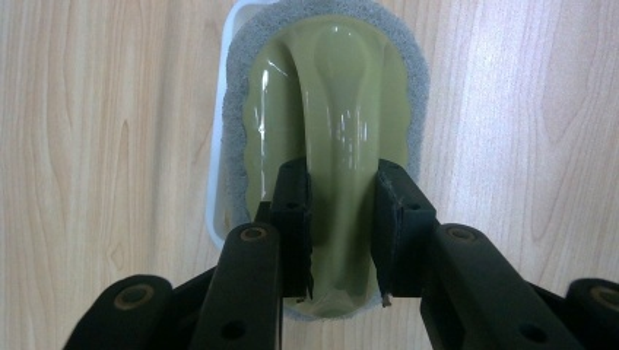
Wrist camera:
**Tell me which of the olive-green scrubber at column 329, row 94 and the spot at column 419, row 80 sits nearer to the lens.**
the olive-green scrubber at column 329, row 94

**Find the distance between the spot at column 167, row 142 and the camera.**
227mm

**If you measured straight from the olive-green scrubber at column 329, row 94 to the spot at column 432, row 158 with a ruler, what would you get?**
133mm

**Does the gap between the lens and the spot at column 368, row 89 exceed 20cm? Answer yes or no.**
no

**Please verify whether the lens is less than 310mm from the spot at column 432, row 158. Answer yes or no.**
yes

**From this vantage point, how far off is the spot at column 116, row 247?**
242mm

